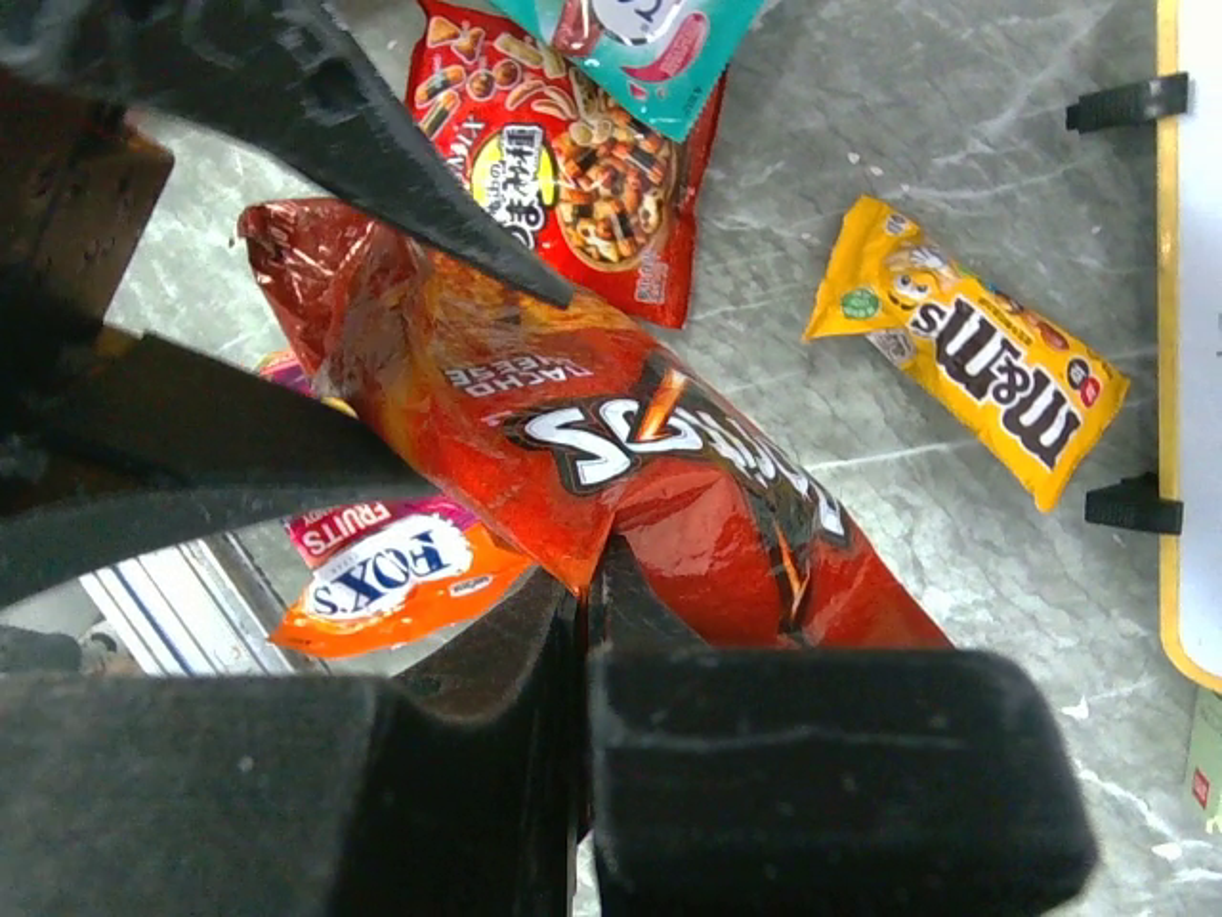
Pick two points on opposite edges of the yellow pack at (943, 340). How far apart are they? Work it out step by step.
Actual size ≈ 12.5 cm
Endpoints: (831, 259), (1091, 447)
Size in the image = √((1091 - 831)² + (447 - 259)²) = 321 px
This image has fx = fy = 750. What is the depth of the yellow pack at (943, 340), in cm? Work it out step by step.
Depth = focal length × actual size / size in the image = 750 × 12.5 / 321 = 29.2 cm
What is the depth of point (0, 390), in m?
0.12
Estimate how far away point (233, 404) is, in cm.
14.8
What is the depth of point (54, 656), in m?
0.45
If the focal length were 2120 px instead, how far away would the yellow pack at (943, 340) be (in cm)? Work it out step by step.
Depth = focal length × actual size / size in the image = 2120 × 12.5 / 321 = 82.6 cm
